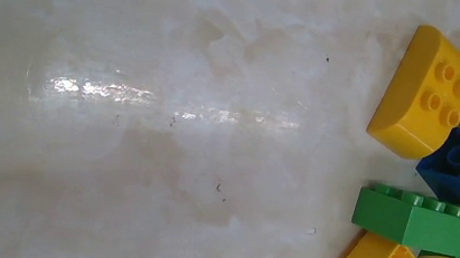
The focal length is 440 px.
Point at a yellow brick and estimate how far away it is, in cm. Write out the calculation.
Position in the image: (425, 94)
Endpoints: (397, 155), (453, 45)
Size in pixels = √((453 − 397)² + (155 − 45)²) = 123 px
Actual size ≈ 6.0 cm
Distance from the camera = focal length × actual size / size in pixels = 440 × 6.0 / 123 = 21.5 cm
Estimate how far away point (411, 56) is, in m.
0.221
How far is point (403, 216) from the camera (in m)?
0.200
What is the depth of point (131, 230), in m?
0.180
